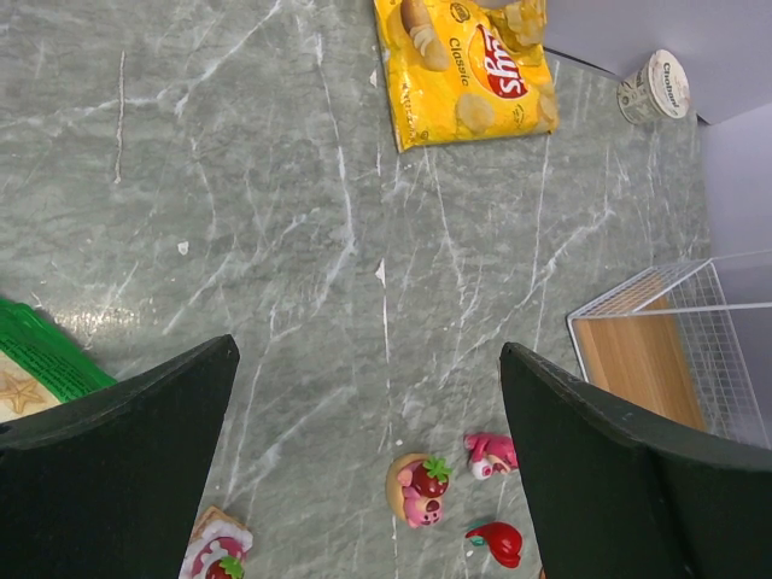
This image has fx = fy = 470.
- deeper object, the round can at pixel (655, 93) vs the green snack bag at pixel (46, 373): the round can
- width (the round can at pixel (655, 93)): 0.094 m
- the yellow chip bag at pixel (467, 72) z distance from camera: 0.497 m
